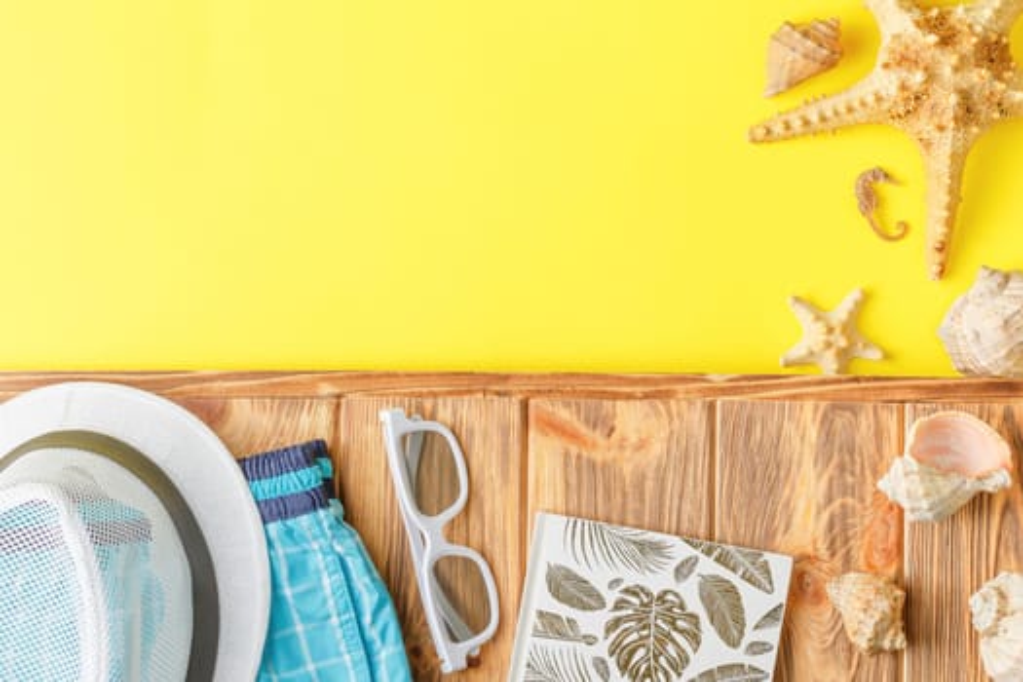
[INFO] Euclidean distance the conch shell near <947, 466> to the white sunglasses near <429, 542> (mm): 285
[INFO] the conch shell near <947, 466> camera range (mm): 813
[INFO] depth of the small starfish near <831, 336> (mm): 832
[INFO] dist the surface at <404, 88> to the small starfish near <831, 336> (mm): 281
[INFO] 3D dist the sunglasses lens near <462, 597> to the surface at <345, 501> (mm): 86
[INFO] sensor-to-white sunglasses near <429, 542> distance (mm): 836
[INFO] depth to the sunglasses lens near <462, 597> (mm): 842
